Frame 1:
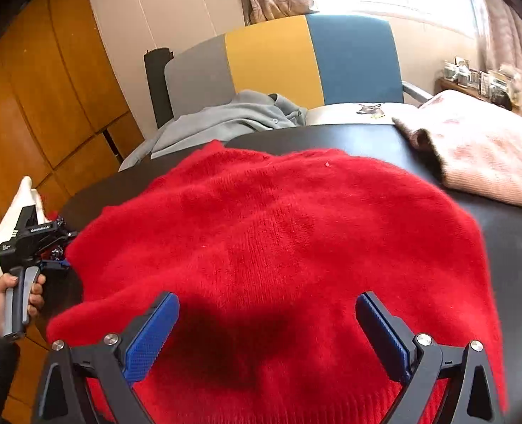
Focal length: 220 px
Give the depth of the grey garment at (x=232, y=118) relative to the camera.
That's 31.2 inches.

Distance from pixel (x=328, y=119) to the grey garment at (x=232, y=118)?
Roughly 14.3 inches.

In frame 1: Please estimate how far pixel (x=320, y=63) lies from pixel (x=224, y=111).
About 18.7 inches.

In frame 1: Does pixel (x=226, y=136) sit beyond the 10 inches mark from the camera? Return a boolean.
True

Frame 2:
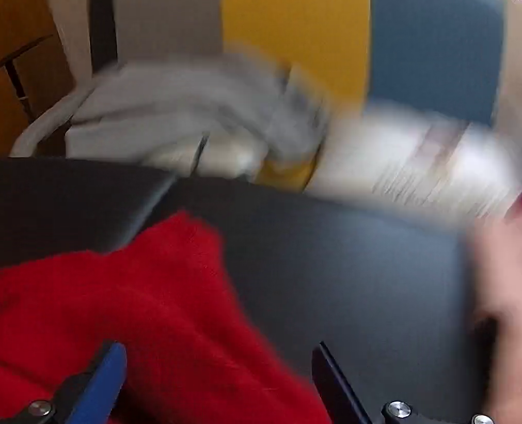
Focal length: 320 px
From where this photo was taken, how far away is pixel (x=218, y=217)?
Roughly 12.7 inches.

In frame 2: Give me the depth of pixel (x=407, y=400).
Depth: 8.5 inches.

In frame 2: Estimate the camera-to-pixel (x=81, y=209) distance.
Close to 12.3 inches.

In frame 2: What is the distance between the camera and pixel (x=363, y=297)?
10.9 inches, roughly.

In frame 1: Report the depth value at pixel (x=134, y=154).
Approximately 33.4 inches.

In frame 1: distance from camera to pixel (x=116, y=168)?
About 46.8 inches from the camera.

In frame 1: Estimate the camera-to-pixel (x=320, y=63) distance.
Estimated at 30.2 inches.

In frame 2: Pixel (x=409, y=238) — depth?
It's roughly 13.1 inches from the lens.

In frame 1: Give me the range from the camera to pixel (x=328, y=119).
27.2 inches.

